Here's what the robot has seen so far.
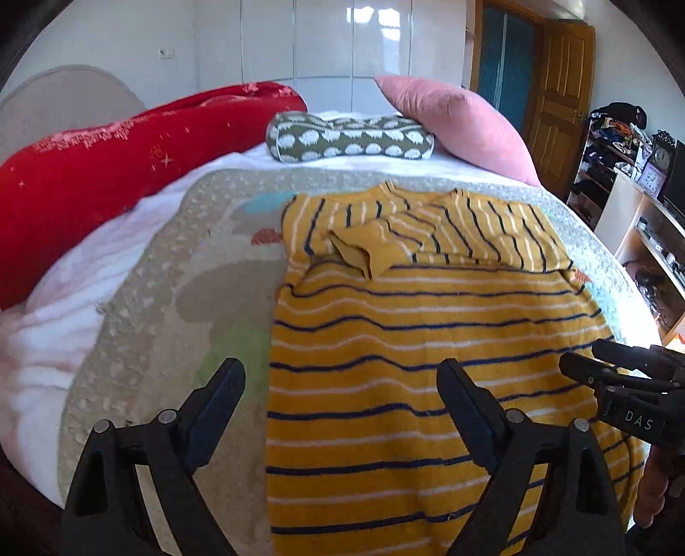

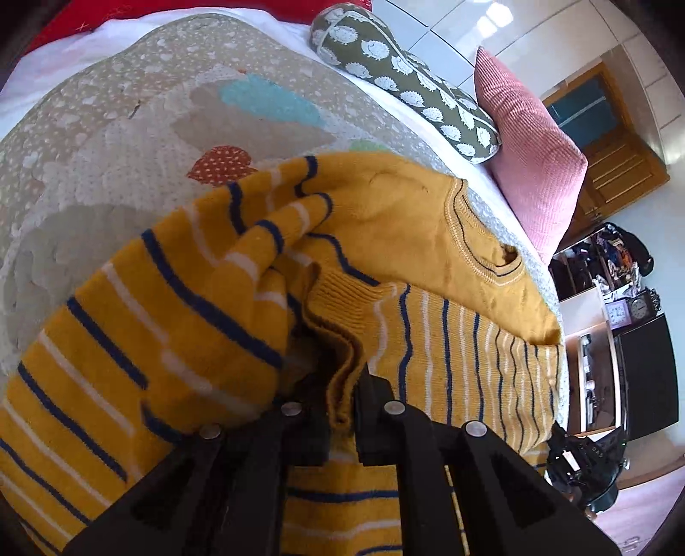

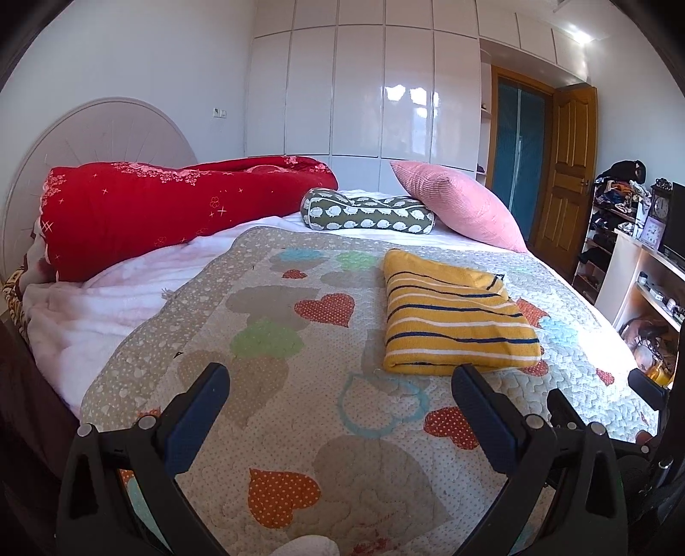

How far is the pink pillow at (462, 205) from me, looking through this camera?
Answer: Approximately 613 millimeters.
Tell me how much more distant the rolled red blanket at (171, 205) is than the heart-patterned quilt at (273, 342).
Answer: by 230 millimeters
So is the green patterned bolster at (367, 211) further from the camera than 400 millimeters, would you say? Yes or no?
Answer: Yes
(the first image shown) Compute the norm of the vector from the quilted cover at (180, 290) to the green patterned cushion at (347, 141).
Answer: Roughly 478 millimeters in a straight line.
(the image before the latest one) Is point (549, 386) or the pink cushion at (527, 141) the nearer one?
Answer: Point (549, 386) is closest.
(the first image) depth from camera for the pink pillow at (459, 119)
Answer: The pink pillow at (459, 119) sits about 408 millimeters away.
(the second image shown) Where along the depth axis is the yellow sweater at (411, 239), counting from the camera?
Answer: Approximately 193 millimeters.
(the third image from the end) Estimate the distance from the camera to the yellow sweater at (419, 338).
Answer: Roughly 216 millimeters.
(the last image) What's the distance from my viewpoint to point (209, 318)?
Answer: Its depth is about 357 millimeters.
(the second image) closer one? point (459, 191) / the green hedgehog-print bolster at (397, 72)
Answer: Pretty sure it's point (459, 191).
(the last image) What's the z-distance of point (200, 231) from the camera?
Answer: About 662 millimeters from the camera.
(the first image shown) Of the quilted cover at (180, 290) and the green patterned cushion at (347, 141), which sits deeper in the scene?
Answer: The green patterned cushion, I'd say.
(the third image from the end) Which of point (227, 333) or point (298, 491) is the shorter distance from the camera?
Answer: Point (298, 491), I think.
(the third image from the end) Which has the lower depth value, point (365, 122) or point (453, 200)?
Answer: Point (453, 200) is nearer the lens.
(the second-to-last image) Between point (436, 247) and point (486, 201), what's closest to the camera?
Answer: That would be point (436, 247).
